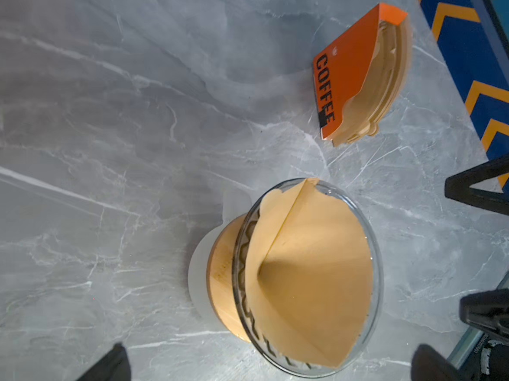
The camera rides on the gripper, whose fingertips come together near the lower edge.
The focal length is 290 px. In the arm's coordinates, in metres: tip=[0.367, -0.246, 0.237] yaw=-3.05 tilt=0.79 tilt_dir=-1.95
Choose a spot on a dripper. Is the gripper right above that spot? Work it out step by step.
Dripper: at (249, 333)
Where the gripper would land: (174, 299)
Error right in the image ~ 0.016 m
Error up in the image ~ -0.002 m
Image right, in the arm's axes = (cos(yaw), sin(yaw)) = (cos(-3.05), sin(-3.05)) = (-0.996, -0.091)
Image up, in the arm's axes = (-sin(yaw), cos(yaw)) = (0.091, -0.996)
Move = error right * image right + error up * image up = 0.016 * (-0.996, -0.091) + (-0.002) * (0.091, -0.996) = (-0.016, 0.001) m
Goal = tip + move = (0.367, -0.246) + (-0.016, 0.001) = (0.351, -0.245) m
Distance to move = sqrt((-0.016)**2 + 0.001**2) = 0.016 m
Lined up (within 0.02 m)? 0.016 < 0.02, so yes
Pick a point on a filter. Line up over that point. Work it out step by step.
Filter: at (312, 274)
Where the gripper would land: (174, 299)
Error right in the image ~ 0.082 m
Error up in the image ~ 0.024 m
Image right, in the arm's axes = (cos(yaw), sin(yaw)) = (cos(-3.05), sin(-3.05)) = (-0.996, -0.091)
Image up, in the arm's axes = (-sin(yaw), cos(yaw)) = (0.091, -0.996)
Move = error right * image right + error up * image up = 0.082 * (-0.996, -0.091) + 0.024 * (0.091, -0.996) = (-0.079, -0.031) m
Goal = tip + move = (0.367, -0.246) + (-0.079, -0.031) = (0.288, -0.277) m
Distance to move = sqrt((-0.079)**2 + (-0.031)**2) = 0.085 m
Lined up already (within 0.02 m)? 0.085 >= 0.02, so no
